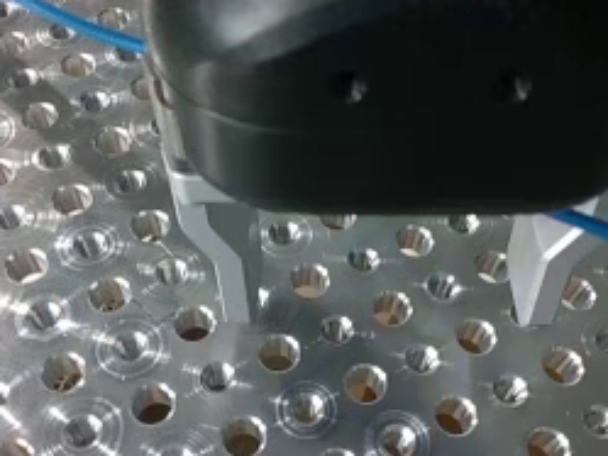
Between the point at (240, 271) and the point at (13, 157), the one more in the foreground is the point at (240, 271).
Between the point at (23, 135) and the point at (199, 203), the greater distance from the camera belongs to the point at (23, 135).
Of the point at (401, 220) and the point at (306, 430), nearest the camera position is the point at (306, 430).
